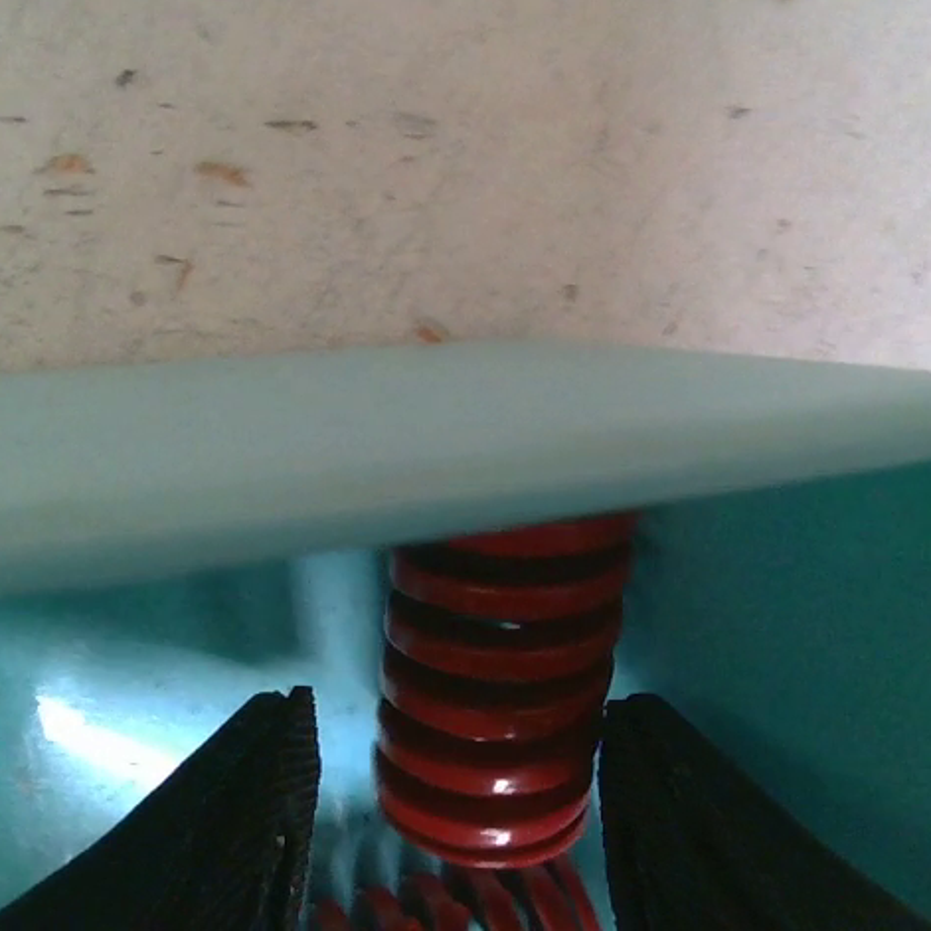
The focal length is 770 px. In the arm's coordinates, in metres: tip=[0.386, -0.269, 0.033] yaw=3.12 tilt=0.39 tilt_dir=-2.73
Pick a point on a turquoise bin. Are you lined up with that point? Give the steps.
Turquoise bin: pixel (46, 659)
Spot straight below the gripper: (467, 737)
Offset right in the picture ≈ -0.049 m
Offset up in the picture ≈ 0.009 m
Picture right, in the arm's axes = (cos(yaw), sin(yaw)) = (cos(3.12), sin(3.12)) = (-1.000, 0.022)
Picture up, in the arm's axes = (-sin(yaw), cos(yaw)) = (-0.022, -1.000)
Move = offset right × picture right + offset up × picture up = -0.049 × (-1.000, 0.022) + 0.009 × (-0.022, -1.000) = (0.049, -0.010) m
New position = tip + move = (0.386, -0.269) + (0.049, -0.010) = (0.435, -0.279) m
Distance to move = √(0.049² + (-0.010)²) = 0.050 m
Lined up (within 0.02 m)? 0.050 ≥ 0.02, so no
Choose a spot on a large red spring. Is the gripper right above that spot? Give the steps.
Large red spring: pixel (503, 619)
Spot straight below the gripper: (467, 737)
Offset right in the picture ≈ 0.003 m
Offset up in the picture ≈ 0.018 m
Picture right, in the arm's axes = (cos(yaw), sin(yaw)) = (cos(3.12), sin(3.12)) = (-1.000, 0.022)
Picture up, in the arm's axes = (-sin(yaw), cos(yaw)) = (-0.022, -1.000)
Move = offset right × picture right + offset up × picture up = 0.003 × (-1.000, 0.022) + 0.018 × (-0.022, -1.000) = (-0.003, -0.018) m
New position = tip + move = (0.386, -0.269) + (-0.003, -0.018) = (0.383, -0.287) m
Distance to move = √((-0.003)² + (-0.018)²) = 0.018 m
Lined up (within 0.02 m)? 0.018 < 0.02, so yes
